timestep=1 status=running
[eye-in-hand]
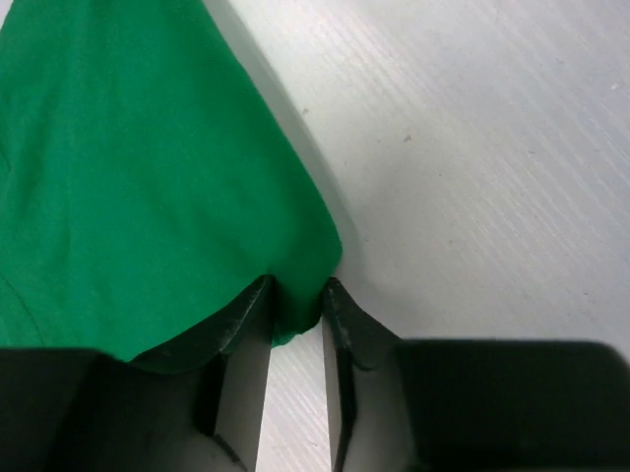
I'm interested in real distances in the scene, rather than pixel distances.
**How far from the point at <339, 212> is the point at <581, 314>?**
Somewhere around 83 mm.

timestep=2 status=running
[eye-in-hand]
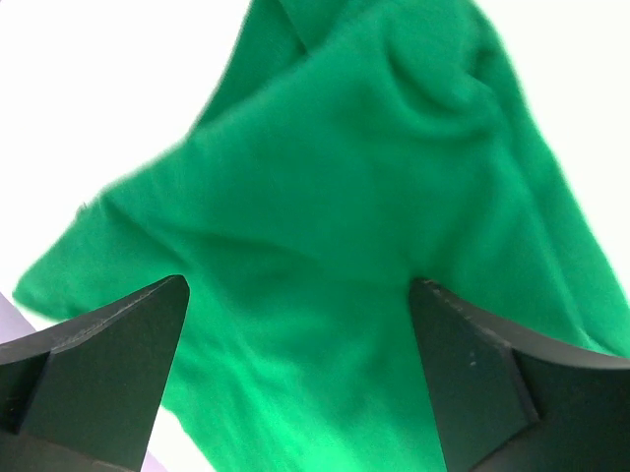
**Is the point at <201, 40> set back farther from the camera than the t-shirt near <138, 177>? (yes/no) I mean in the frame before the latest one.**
no

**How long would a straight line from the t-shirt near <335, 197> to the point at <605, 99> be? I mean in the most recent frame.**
Approximately 96 mm.

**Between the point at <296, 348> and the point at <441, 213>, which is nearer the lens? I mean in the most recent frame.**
That would be the point at <441, 213>.

